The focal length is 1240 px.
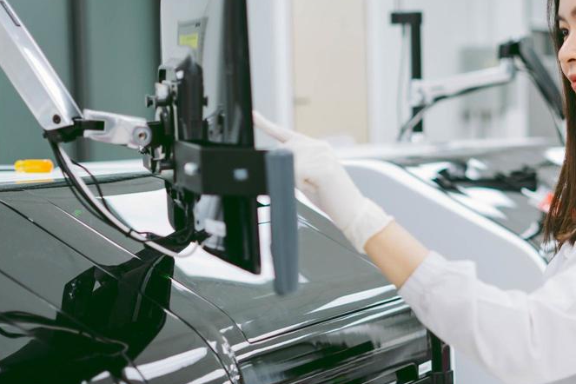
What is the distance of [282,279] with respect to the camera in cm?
122

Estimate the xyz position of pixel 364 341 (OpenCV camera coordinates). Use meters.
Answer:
(0.11, 0.21, 1.70)

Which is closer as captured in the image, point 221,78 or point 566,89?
point 221,78

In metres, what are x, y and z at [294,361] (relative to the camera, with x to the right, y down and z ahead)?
(0.01, 0.21, 1.54)

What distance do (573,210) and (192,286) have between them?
52 cm

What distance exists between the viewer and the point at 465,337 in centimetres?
131

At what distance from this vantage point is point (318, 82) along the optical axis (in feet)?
18.6

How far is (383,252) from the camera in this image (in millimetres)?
1345

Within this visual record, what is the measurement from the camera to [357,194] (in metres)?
1.36

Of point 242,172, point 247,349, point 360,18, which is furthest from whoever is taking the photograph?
point 360,18

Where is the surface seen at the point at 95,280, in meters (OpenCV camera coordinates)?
(-0.22, 0.10, 1.46)

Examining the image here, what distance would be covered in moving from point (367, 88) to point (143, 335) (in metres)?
4.82

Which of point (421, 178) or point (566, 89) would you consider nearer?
point (566, 89)

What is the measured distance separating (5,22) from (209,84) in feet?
0.93

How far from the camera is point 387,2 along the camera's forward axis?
6.79 meters

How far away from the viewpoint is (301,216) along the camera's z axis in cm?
200

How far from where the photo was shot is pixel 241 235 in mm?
1269

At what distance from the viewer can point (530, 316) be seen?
1.31 metres

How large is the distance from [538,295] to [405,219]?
4.08 feet

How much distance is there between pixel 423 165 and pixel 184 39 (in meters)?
1.39

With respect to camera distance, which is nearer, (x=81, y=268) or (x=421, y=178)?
(x=81, y=268)

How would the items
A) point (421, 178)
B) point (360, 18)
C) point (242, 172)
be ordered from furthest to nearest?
point (360, 18), point (421, 178), point (242, 172)

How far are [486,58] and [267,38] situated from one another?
2.66 m
